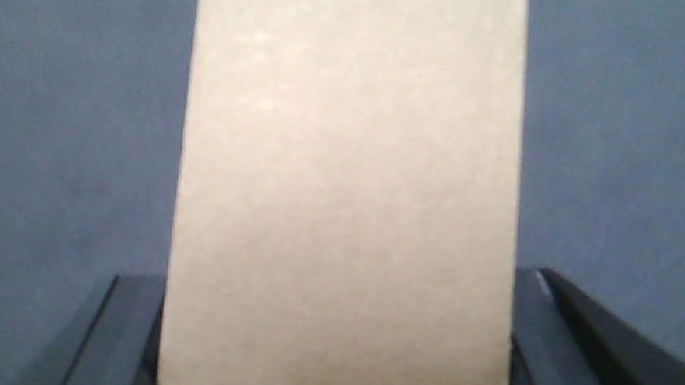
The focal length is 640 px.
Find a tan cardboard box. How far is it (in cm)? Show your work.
Position in the image: (350, 147)
Edge pixels: (184, 152), (518, 170)
Size in the image = √((518 − 184)² + (170 − 152)²) = 334 px
Real size ≈ 4.6 cm
Depth = focal length × real size ÷ size in the image = 640 × 4.6 ÷ 334 = 8.8 cm
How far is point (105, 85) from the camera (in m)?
0.484
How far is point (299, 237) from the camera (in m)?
0.086
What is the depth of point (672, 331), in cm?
37.2
